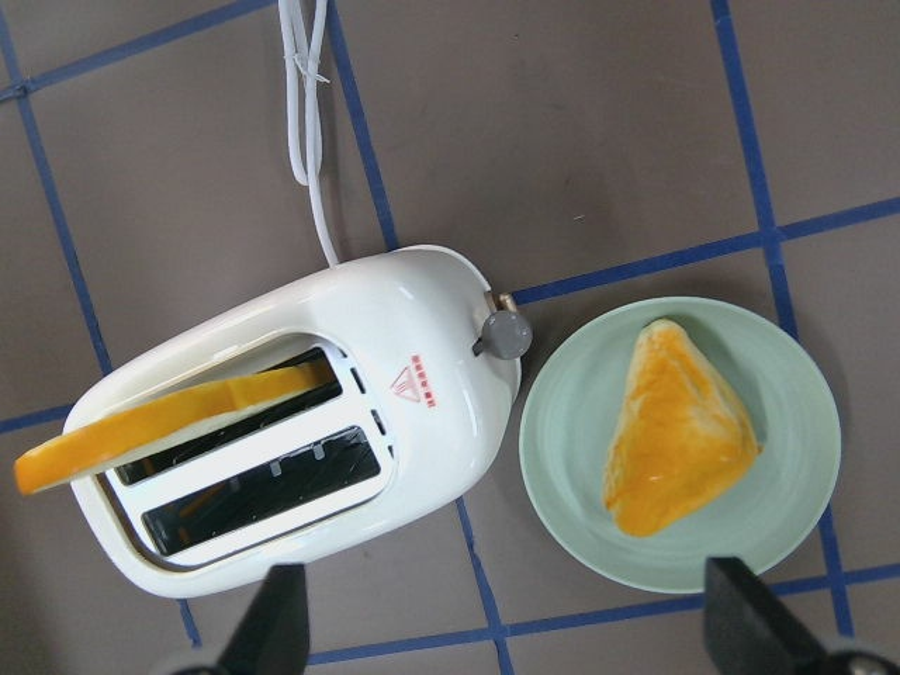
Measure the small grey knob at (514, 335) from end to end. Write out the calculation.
Actual span ≈ 2.5 cm
Endpoints: (481, 331), (532, 338)
Span in pixels = √((532 - 481)² + (338 - 331)²) = 51 px
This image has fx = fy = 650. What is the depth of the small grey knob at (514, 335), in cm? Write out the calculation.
Distance = focal length × actual span / span in pixels = 650 × 2.5 / 51 = 31.9 cm
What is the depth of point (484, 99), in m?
0.426
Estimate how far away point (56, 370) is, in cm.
50.7
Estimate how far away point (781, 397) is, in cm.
41.7
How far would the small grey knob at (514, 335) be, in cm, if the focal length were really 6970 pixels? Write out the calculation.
Distance = focal length × actual span / span in pixels = 6970 × 2.5 / 51 = 341.7 cm
